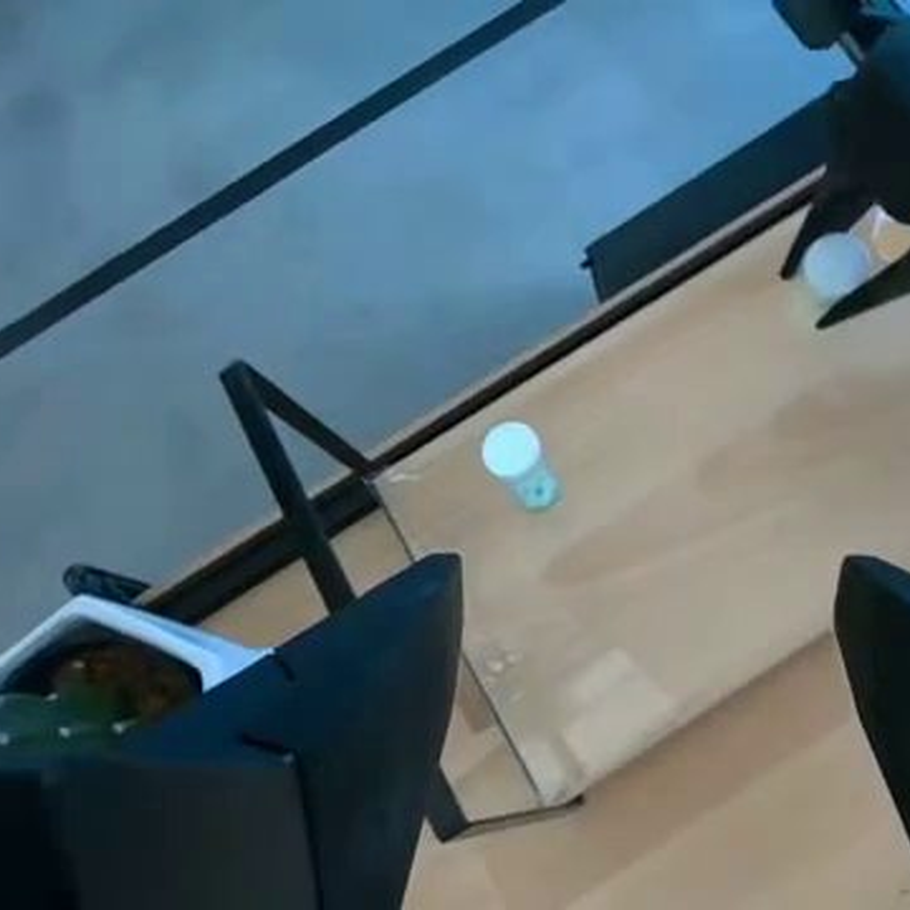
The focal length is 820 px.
[request] How far forward must the end effector still travel before its fingertips come level with the white cap near (511, 451)? I need it in cm. No need to be exact.
[reply] 26
[request] Where's the white cap near (511, 451) relative to the claw, left or right?
[reply] left
